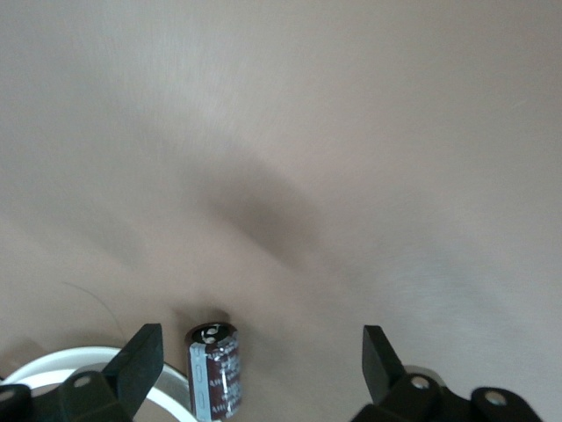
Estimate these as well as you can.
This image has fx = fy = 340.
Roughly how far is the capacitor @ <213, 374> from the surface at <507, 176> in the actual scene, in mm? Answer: The distance is about 200 millimetres.
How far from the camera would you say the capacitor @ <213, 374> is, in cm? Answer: Around 18.4 centimetres.
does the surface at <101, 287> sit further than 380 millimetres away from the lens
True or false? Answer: false
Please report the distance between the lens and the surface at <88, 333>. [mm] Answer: The surface at <88, 333> sits about 210 millimetres away.
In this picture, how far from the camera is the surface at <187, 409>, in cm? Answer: 19.5 centimetres, roughly.
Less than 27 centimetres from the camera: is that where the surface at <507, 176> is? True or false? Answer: true
